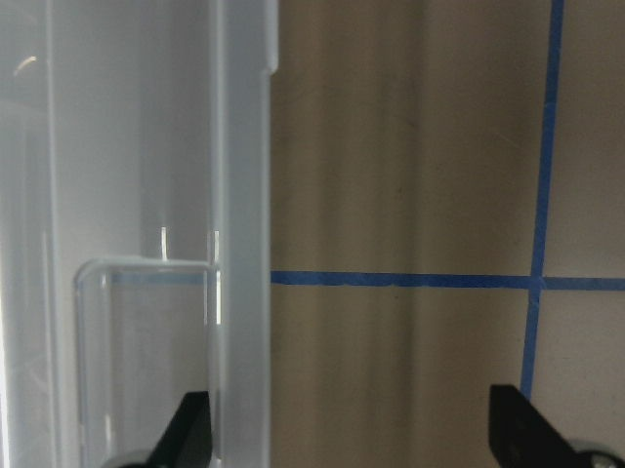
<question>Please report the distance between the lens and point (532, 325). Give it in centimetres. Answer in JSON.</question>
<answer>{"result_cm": 35.7}</answer>
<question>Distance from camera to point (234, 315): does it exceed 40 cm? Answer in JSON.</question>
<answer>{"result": false}</answer>
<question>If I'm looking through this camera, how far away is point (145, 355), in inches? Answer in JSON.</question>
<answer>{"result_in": 12.3}</answer>
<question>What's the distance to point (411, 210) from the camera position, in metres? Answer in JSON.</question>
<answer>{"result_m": 0.335}</answer>
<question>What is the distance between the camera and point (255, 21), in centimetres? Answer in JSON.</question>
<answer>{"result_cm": 17.6}</answer>
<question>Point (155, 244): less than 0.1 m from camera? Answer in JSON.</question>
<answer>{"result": false}</answer>
